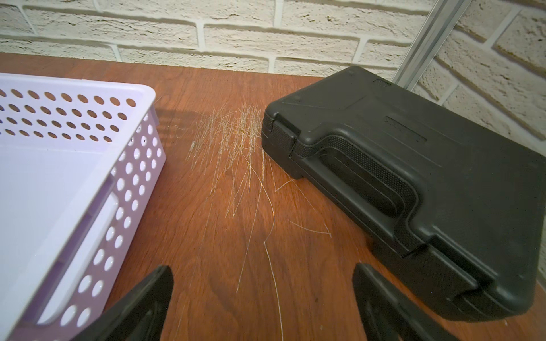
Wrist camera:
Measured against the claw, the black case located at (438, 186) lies right.
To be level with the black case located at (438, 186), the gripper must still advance 64 mm.
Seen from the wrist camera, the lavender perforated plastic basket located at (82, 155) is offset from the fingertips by 200 mm to the left.
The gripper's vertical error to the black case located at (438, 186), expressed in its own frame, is 10 mm up.
